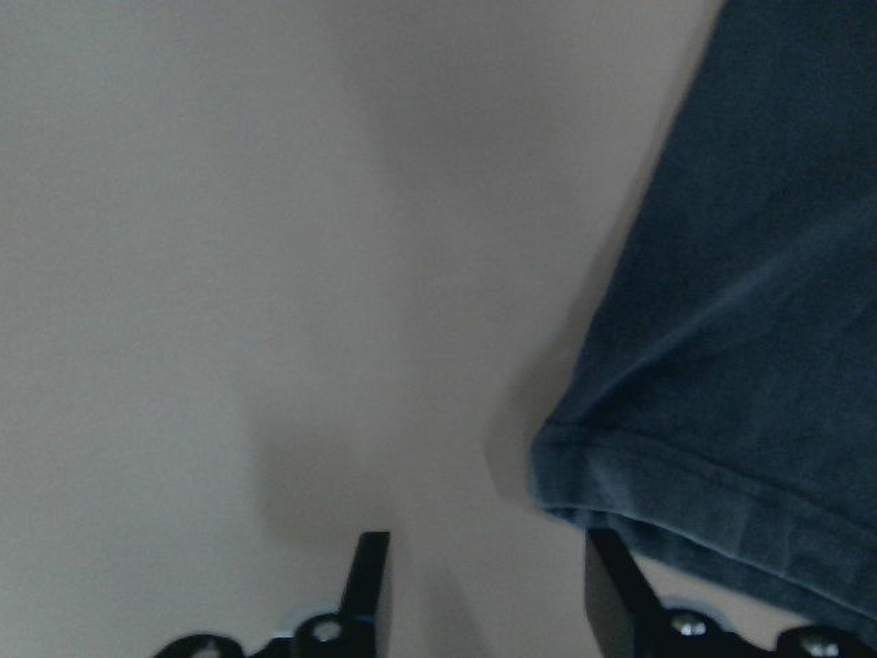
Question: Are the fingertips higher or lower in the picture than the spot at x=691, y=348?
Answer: Lower.

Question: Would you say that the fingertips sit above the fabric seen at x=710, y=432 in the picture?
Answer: No.

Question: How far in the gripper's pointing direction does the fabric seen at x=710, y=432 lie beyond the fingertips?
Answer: Around 3.4 cm.

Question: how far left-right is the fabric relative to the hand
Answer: 6.9 cm right.

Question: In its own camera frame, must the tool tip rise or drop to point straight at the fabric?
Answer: Up.

